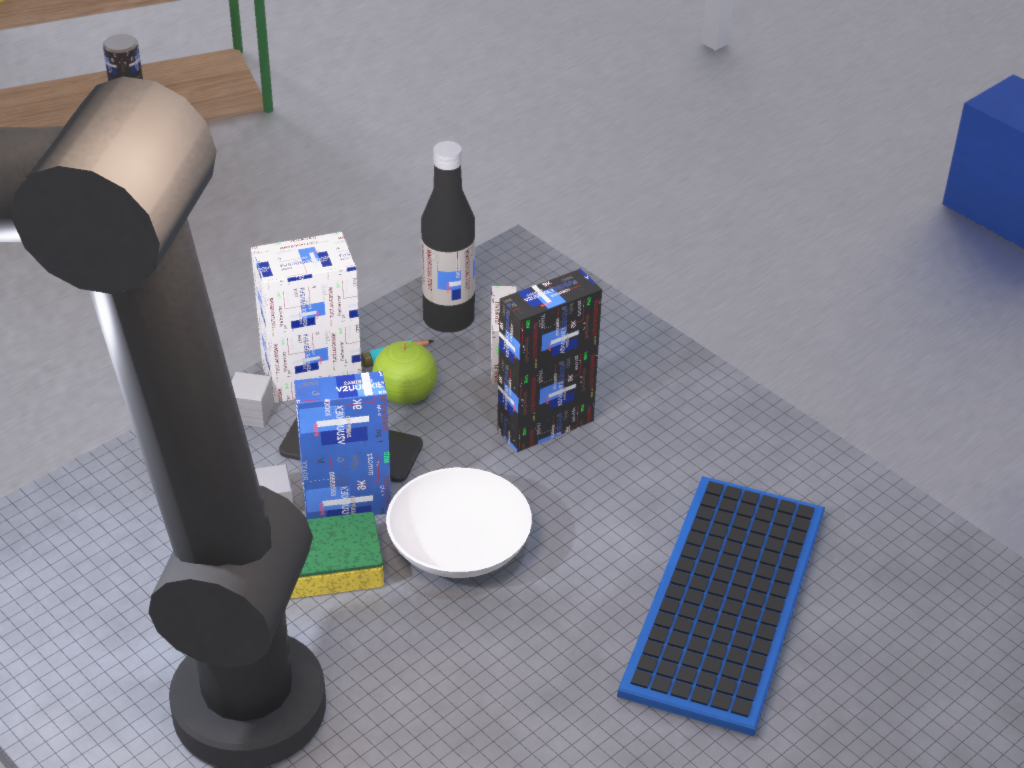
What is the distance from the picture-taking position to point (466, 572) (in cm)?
170.2

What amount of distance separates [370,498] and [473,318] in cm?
33.2

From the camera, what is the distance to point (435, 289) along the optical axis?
1.991 metres

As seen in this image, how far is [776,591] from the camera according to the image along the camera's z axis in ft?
5.628

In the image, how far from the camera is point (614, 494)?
6.022 feet

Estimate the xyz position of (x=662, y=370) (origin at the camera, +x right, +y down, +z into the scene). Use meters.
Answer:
(0.169, -0.015, 1.985)

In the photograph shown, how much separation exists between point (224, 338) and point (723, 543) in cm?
165.5

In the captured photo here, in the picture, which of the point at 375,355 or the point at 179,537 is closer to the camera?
the point at 179,537

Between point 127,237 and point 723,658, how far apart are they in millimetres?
737

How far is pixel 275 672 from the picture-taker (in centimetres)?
154.4

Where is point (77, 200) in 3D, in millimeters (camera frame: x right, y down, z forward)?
(-292, -123, 1188)

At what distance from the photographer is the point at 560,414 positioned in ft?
6.171

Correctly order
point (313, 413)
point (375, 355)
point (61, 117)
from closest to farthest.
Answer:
point (313, 413)
point (375, 355)
point (61, 117)

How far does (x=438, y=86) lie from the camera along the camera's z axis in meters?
3.888

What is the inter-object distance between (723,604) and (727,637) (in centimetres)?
4.4

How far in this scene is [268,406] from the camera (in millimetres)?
1909

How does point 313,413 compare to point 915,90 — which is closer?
point 313,413
